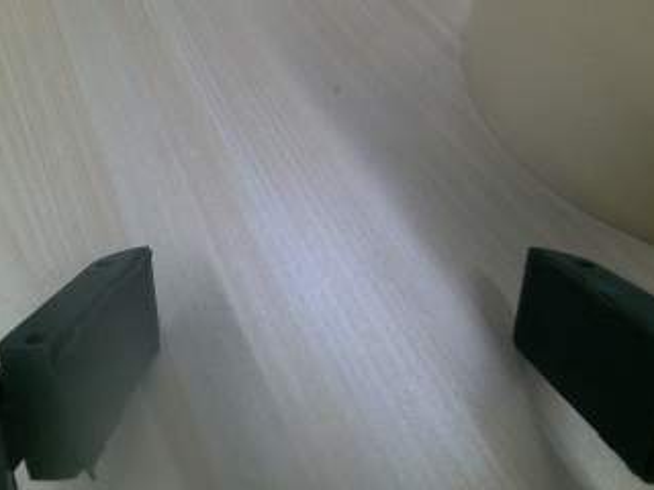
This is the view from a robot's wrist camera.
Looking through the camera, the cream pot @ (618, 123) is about 10.2 cm away.
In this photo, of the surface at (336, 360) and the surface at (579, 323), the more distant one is the surface at (336, 360).
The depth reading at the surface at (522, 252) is 11.6 cm.
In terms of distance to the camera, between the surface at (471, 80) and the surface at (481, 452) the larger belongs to the surface at (471, 80).
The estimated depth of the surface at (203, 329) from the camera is 10.1 cm.
